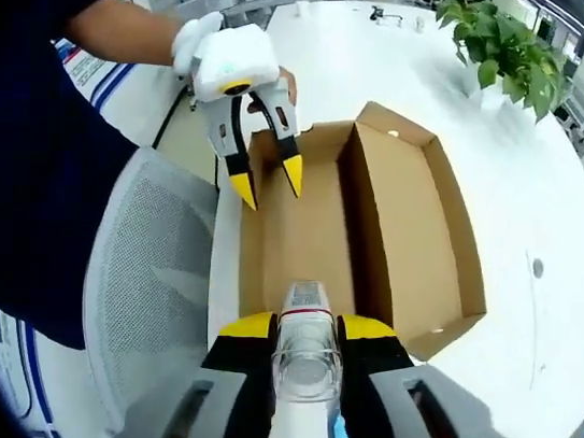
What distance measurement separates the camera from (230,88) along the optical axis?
151mm

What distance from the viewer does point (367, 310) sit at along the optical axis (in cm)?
26.6

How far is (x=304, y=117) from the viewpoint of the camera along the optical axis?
0.436m

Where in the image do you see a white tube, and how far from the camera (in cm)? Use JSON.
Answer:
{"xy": [305, 355], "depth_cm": 7.2}

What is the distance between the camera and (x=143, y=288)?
0.266 meters

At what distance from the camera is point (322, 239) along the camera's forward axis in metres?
0.324

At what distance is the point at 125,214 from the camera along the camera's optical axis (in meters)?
0.260

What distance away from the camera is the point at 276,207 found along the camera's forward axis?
1.172ft

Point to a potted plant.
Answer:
(500, 58)

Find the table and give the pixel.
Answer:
[564, 209]

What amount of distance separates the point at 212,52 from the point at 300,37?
2.511ft

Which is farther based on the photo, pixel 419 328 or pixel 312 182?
pixel 312 182

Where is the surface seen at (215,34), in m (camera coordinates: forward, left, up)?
(0.124, 0.062, 0.141)

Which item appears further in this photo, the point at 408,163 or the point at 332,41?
the point at 332,41

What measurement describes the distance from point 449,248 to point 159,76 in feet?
7.479

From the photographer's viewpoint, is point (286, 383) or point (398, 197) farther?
point (398, 197)

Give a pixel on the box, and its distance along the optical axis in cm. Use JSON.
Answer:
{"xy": [299, 229], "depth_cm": 33.7}

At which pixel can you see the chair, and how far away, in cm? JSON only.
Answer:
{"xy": [145, 284], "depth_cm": 27.1}

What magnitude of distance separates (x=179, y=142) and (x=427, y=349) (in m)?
1.964

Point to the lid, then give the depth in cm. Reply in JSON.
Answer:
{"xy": [413, 229], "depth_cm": 24.9}

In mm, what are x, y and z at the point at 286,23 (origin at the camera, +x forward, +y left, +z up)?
(759, 44, 906)

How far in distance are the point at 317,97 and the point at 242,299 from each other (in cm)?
44.5

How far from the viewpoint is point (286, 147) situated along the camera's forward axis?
22.7 cm
